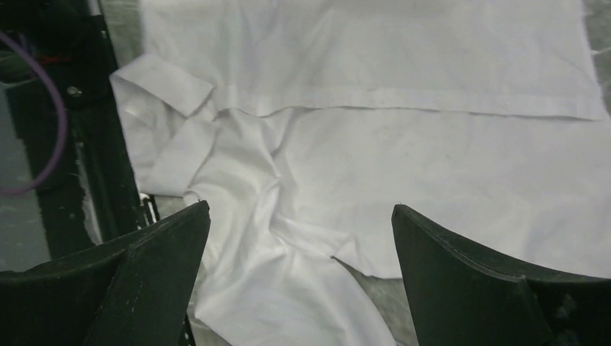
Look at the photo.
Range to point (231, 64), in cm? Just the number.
36.8
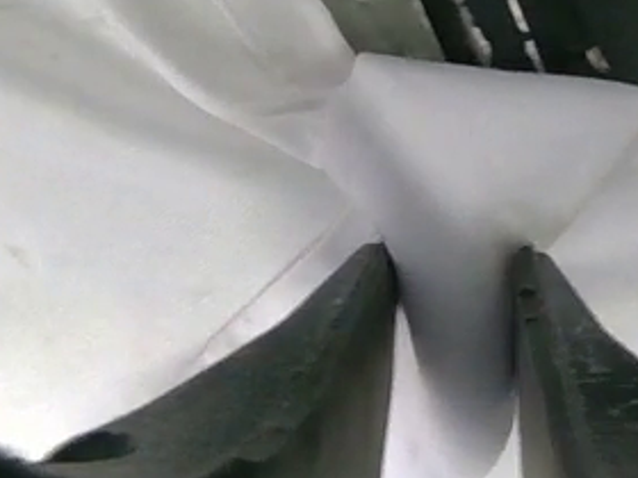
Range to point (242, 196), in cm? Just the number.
16.7
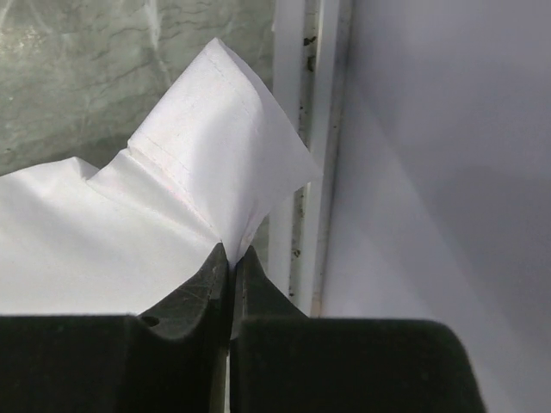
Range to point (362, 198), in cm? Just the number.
21.6
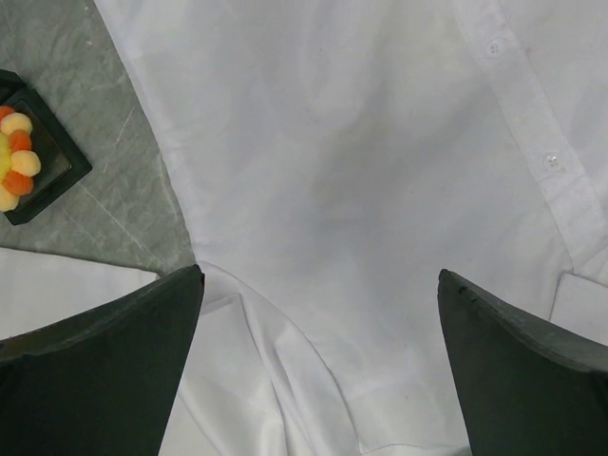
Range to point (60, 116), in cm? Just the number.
29.9
